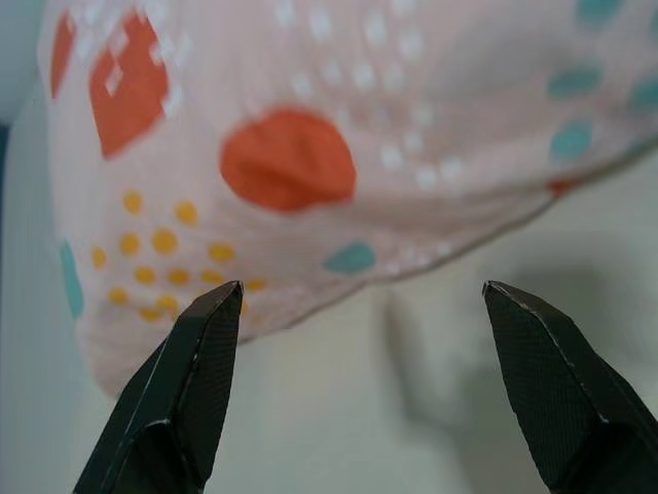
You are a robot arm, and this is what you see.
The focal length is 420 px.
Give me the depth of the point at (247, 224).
approximately 0.153 metres
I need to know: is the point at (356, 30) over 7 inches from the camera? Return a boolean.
false
